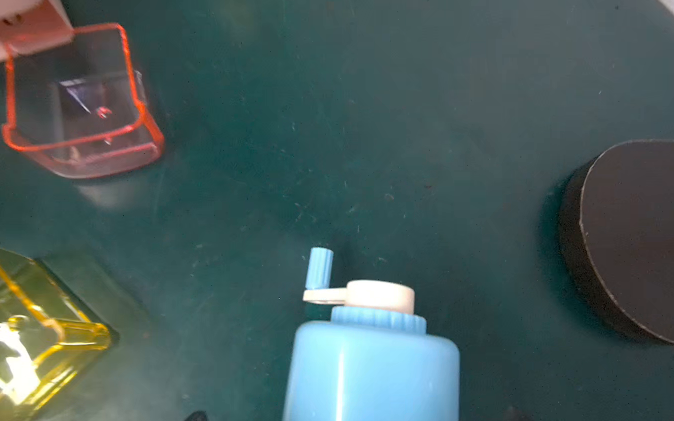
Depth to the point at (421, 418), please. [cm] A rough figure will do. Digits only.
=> 9
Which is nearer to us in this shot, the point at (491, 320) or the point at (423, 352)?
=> point at (423, 352)
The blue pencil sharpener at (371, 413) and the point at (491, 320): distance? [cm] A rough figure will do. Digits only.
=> 13
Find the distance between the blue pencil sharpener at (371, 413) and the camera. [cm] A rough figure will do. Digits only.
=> 9
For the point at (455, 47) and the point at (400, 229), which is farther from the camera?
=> point at (455, 47)
